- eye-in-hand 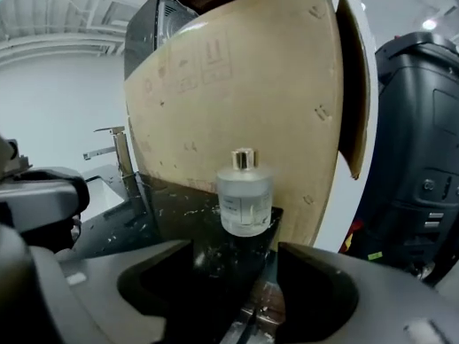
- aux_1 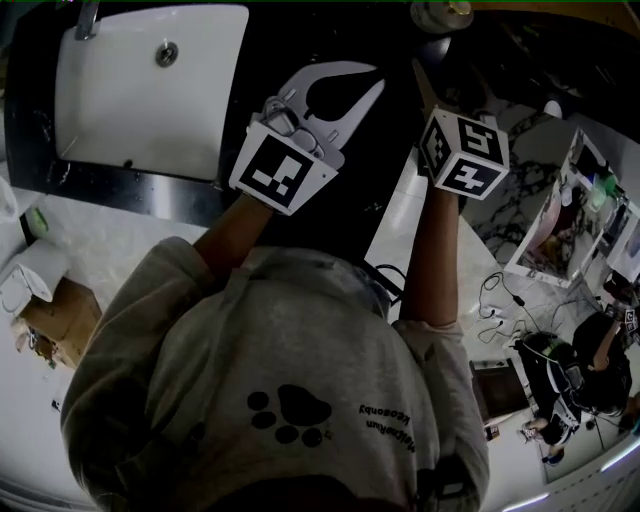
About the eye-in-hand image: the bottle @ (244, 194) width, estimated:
6.0 cm
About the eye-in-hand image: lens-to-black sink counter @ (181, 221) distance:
18.7 cm
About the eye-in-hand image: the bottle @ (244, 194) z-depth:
13.2 cm
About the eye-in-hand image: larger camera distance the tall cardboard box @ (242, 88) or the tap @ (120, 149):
the tap
